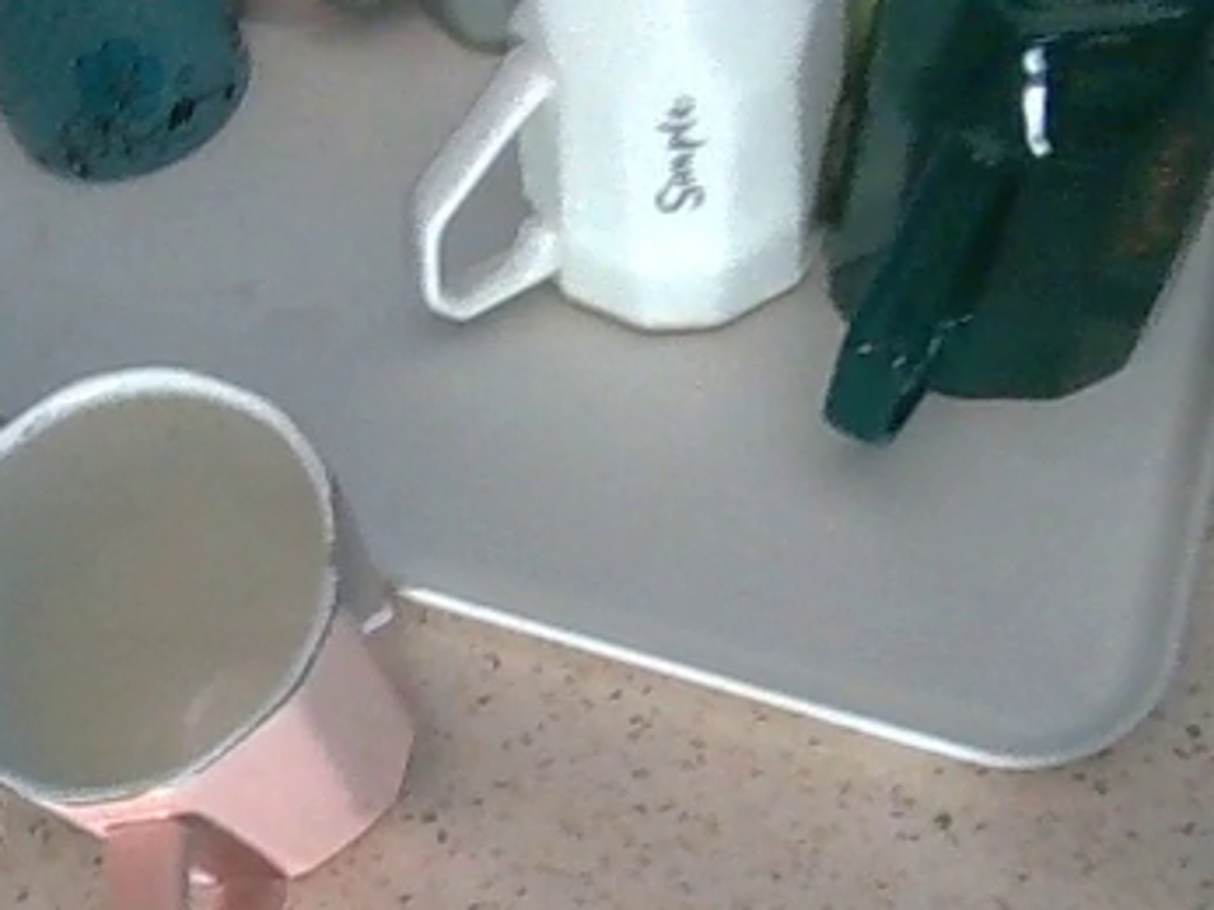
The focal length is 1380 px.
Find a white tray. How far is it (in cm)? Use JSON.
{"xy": [967, 589], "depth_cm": 32.4}
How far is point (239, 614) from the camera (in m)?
0.291
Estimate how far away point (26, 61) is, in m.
0.389
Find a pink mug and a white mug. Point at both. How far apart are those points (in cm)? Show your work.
Pink mug: at (141, 589), depth ≈ 28.9 cm
White mug: at (676, 54), depth ≈ 29.1 cm
Offset in the image plane ≈ 16.1 cm
Depth offset = 29.1 - 28.9 = 0.2 cm
Distance = √(offset in the image plane² + depth offset²) = √(16.1² + 0.2²) = 16.1 cm
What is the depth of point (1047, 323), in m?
0.314
